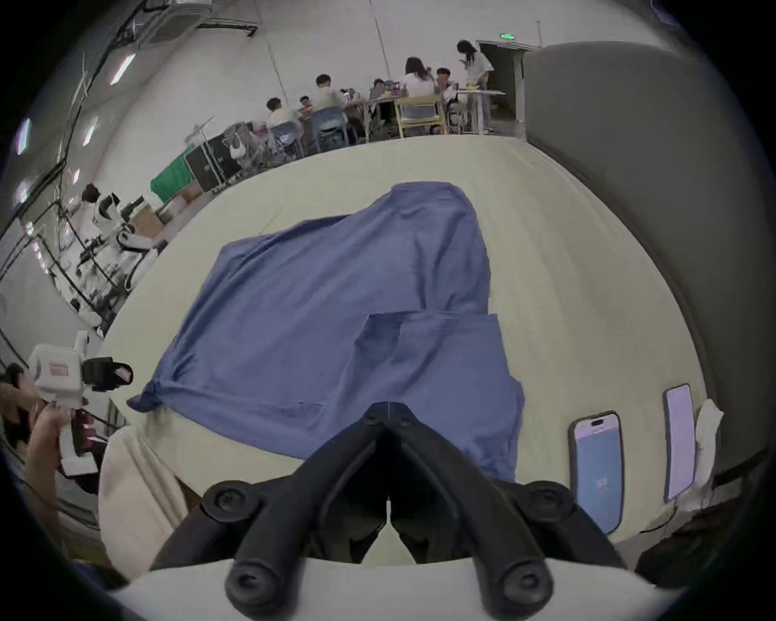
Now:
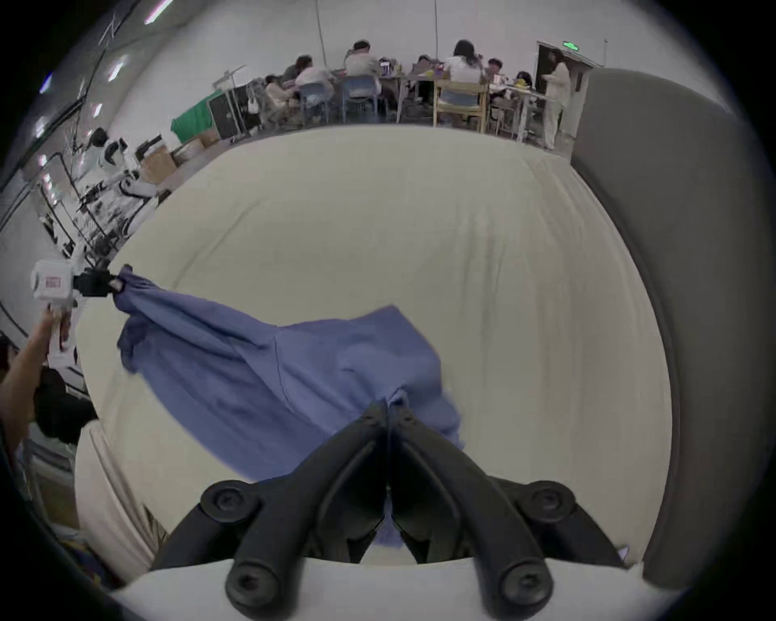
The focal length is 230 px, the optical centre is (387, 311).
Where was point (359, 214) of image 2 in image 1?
[373, 199]
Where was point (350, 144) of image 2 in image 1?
[343, 162]
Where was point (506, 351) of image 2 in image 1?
[509, 248]
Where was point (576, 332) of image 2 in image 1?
[557, 234]
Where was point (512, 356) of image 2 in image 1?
[515, 250]
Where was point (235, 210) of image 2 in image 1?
[260, 220]
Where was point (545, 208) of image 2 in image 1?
[511, 172]
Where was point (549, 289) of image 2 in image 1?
[527, 214]
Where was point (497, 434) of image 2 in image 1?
[526, 293]
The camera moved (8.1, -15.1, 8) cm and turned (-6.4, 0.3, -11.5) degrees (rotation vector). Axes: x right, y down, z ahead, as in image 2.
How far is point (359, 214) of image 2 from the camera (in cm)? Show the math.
In image 1: (373, 199)
Lens distortion: too large to triangulate
Depth: about 42.1 cm
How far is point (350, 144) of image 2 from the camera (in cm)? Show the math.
In image 1: (343, 162)
Lens distortion: too large to triangulate
Depth: about 68.7 cm
